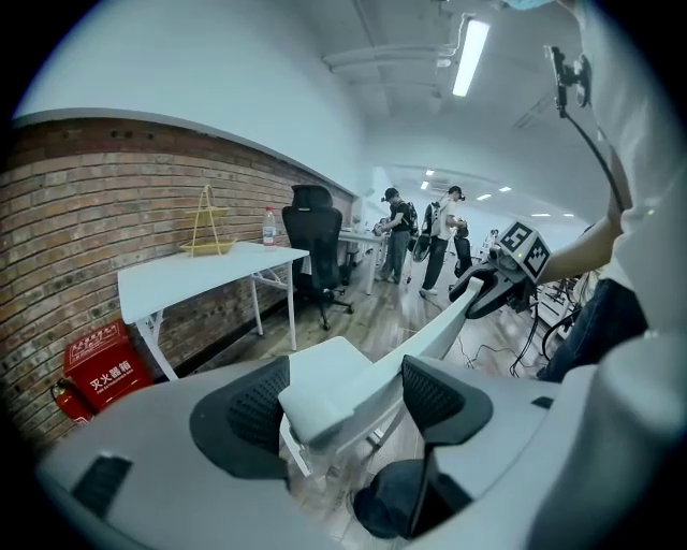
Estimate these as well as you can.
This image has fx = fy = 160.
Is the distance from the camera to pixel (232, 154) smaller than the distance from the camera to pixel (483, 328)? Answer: Yes
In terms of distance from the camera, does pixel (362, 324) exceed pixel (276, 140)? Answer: Yes
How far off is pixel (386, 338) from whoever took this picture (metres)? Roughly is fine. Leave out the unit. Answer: 1.4
